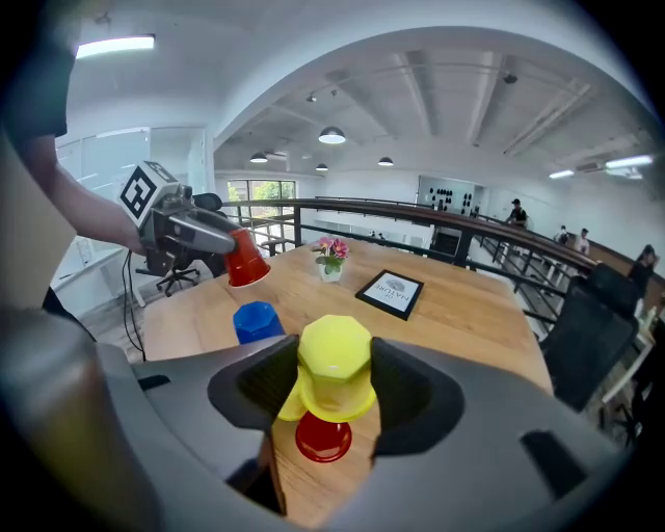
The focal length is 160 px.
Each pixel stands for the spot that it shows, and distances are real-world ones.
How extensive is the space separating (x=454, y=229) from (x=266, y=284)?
892 mm

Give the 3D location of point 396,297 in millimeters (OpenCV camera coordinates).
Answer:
(172, 99, 425)

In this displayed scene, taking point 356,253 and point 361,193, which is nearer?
point 356,253

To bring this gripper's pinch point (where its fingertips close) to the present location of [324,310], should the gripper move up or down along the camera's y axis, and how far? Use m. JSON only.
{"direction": "down", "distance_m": 0.065}

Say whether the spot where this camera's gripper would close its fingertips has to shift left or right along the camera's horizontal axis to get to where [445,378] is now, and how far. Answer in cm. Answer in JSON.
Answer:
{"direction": "right", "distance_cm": 4.7}

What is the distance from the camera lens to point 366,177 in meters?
5.62

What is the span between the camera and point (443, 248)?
401.6cm

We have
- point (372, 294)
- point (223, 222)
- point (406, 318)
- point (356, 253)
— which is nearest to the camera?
point (223, 222)

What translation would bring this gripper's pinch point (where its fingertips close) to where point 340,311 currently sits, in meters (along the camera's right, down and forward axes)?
(0.018, 0.067, 0.275)

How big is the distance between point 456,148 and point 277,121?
5403 mm

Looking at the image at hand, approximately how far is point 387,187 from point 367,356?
644.4cm

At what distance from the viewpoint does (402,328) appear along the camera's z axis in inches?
12.93

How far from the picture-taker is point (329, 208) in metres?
1.10

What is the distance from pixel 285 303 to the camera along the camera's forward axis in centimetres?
39.5

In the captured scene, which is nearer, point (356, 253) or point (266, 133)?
point (356, 253)

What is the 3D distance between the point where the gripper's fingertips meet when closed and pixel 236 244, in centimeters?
17.0

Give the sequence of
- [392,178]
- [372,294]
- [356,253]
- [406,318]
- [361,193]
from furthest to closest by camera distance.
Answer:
[361,193]
[392,178]
[356,253]
[372,294]
[406,318]

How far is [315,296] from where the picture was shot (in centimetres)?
43.1

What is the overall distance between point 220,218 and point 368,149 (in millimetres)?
6402

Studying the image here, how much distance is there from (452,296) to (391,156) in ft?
19.72

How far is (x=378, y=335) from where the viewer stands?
313 millimetres

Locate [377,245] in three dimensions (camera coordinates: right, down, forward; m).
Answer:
(0.234, -0.097, 0.863)

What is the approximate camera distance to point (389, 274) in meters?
0.54

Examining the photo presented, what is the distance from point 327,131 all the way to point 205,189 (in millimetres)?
2392

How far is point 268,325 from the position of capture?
14.3 centimetres

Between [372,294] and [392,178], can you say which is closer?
[372,294]

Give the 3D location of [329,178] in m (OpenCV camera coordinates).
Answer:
(-0.263, -3.643, 6.268)
